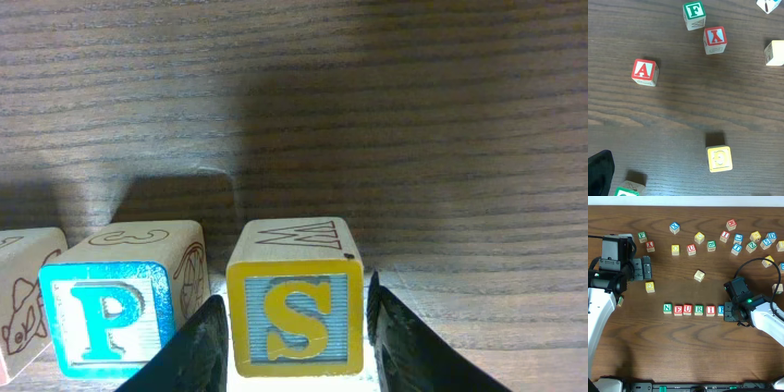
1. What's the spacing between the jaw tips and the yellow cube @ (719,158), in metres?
The distance from the fingertips to the yellow cube @ (719,158) is 0.146 m.
